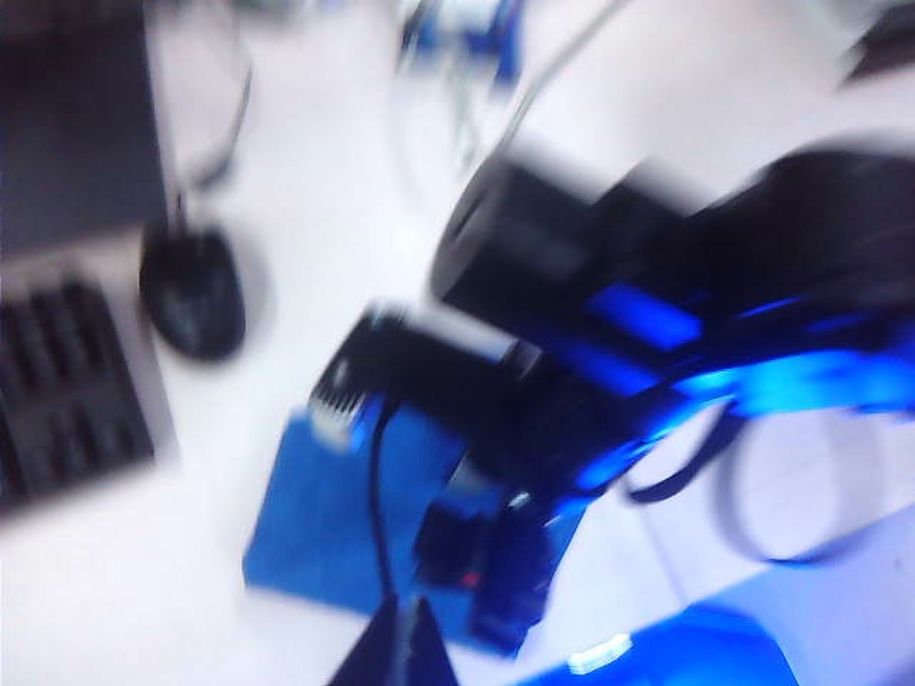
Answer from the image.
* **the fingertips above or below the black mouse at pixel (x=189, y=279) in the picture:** below
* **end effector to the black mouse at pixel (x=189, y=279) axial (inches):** 13
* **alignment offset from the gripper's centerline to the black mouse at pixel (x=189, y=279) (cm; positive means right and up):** (-18, -9)
